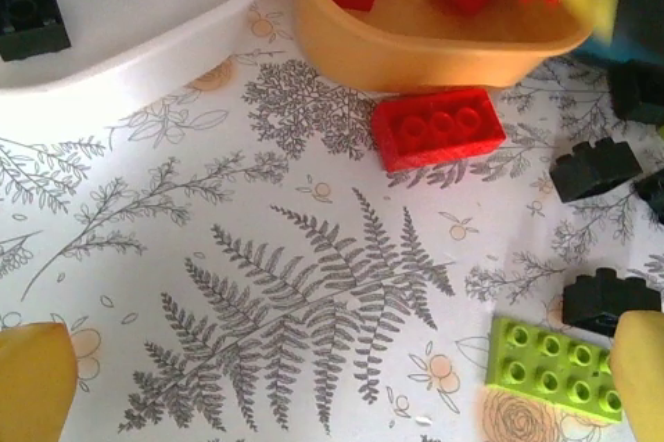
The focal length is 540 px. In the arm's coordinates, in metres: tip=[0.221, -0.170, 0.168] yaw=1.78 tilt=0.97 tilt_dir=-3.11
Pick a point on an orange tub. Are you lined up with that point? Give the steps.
Orange tub: at (412, 43)
Spot straight below the gripper: (254, 400)
Error right in the picture ≈ 0.054 m
Error up in the picture ≈ 0.141 m
Picture right, in the arm's axes = (cos(yaw), sin(yaw)) = (cos(1.78), sin(1.78)) = (-0.208, 0.978)
Picture up, in the arm's axes = (-sin(yaw), cos(yaw)) = (-0.978, -0.208)
Move = error right · picture right + error up · picture up = 0.054 · (-0.208, 0.978) + 0.141 · (-0.978, -0.208) = (-0.149, 0.023) m
New position = tip + move = (0.221, -0.170) + (-0.149, 0.023) = (0.072, -0.147) m
Length of the move = √((-0.149)² + 0.023²) = 0.151 m
Lined up (within 0.02 m)? 0.151 ≥ 0.02, so no
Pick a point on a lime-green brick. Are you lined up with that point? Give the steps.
Lime-green brick: at (535, 362)
Spot straight below the gripper: (254, 400)
Error right in the picture ≈ 0.127 m
Error up in the picture ≈ 0.016 m
Picture right, in the arm's axes = (cos(yaw), sin(yaw)) = (cos(1.78), sin(1.78)) = (-0.208, 0.978)
Picture up, in the arm's axes = (-sin(yaw), cos(yaw)) = (-0.978, -0.208)
Move = error right · picture right + error up · picture up = 0.127 · (-0.208, 0.978) + 0.016 · (-0.978, -0.208) = (-0.042, 0.121) m
New position = tip + move = (0.221, -0.170) + (-0.042, 0.121) = (0.179, -0.049) m
Length of the move = √((-0.042)² + 0.121²) = 0.128 m
Lined up (within 0.02 m)? 0.128 ≥ 0.02, so no
